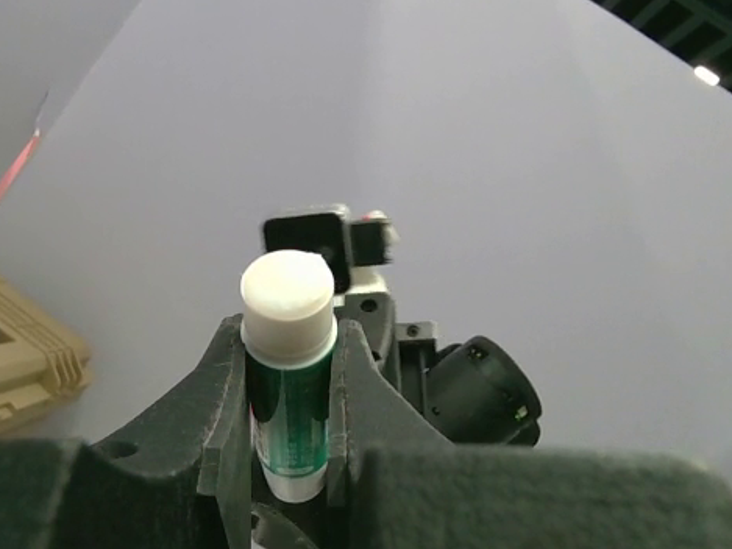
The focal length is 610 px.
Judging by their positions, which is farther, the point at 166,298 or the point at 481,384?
the point at 166,298

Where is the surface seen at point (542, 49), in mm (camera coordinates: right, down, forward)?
(220, -283, 772)

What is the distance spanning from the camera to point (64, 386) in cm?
67.2

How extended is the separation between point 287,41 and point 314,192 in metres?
0.205

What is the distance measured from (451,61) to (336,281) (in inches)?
22.28

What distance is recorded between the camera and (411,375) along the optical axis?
0.886ft

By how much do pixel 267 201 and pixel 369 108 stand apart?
179 millimetres

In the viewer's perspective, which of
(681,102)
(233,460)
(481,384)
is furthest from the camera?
(681,102)

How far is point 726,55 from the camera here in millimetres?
2533

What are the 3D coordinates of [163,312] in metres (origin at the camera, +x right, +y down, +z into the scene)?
(-0.271, 0.051, 0.800)

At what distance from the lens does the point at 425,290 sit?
2.565 feet

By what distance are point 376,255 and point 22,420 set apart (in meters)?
0.517

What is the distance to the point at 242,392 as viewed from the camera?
9.7cm

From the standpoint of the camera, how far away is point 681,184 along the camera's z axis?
763 millimetres

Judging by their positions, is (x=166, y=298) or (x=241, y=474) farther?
(x=166, y=298)

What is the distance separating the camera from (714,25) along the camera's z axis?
243.5 cm

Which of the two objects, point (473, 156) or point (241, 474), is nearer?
point (241, 474)

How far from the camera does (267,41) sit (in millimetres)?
795

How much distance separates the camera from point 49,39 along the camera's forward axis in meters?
0.722

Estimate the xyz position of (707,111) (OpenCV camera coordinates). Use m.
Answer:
(0.413, -0.198, 0.759)

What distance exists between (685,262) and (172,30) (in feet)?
2.379

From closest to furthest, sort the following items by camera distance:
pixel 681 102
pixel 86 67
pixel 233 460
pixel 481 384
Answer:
pixel 233 460, pixel 481 384, pixel 681 102, pixel 86 67

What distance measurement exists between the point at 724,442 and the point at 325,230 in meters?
0.690
